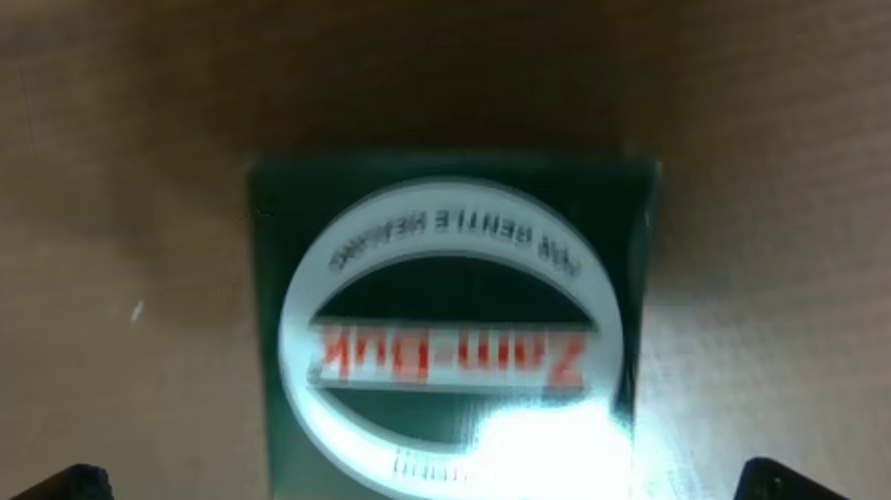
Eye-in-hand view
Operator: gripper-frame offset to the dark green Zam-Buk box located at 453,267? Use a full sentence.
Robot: The dark green Zam-Buk box is 0.008 meters to the right, 0.028 meters up and 0.020 meters forward.
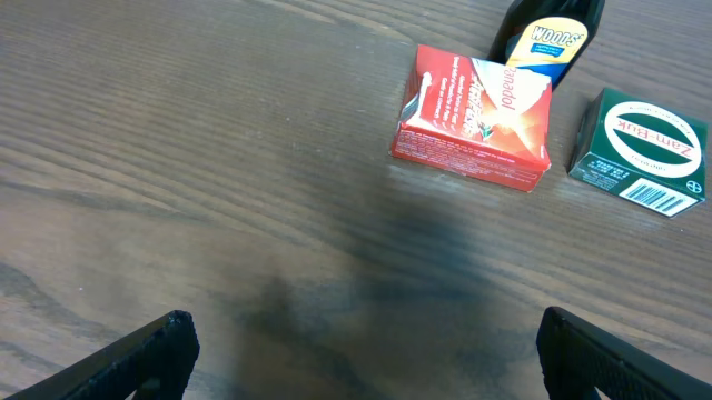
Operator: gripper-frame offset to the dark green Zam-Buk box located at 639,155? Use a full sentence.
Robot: The dark green Zam-Buk box located at 639,155 is 0.162 meters to the right, 0.005 meters up and 0.126 meters forward.
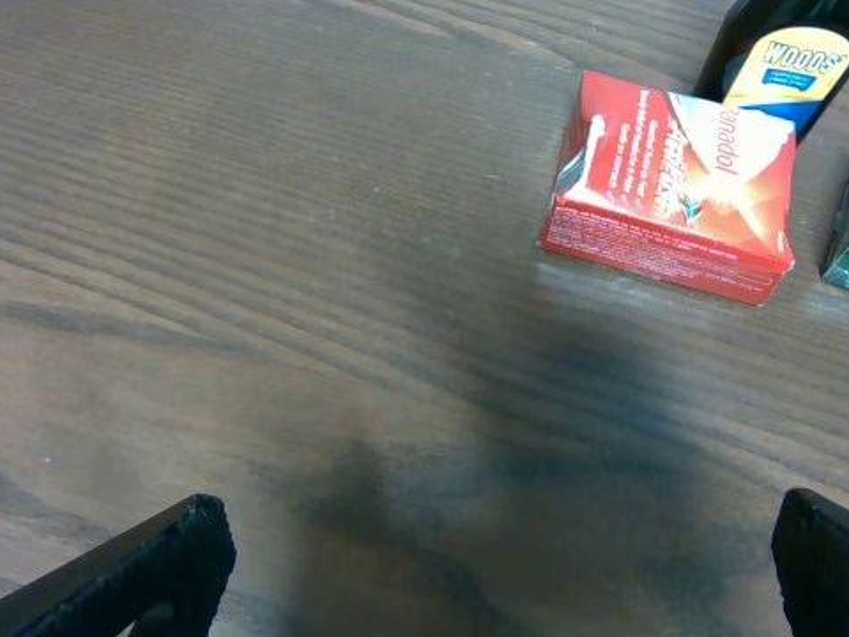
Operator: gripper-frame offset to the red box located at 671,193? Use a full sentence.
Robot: The red box is 0.064 meters to the right, 0.024 meters up and 0.128 meters forward.
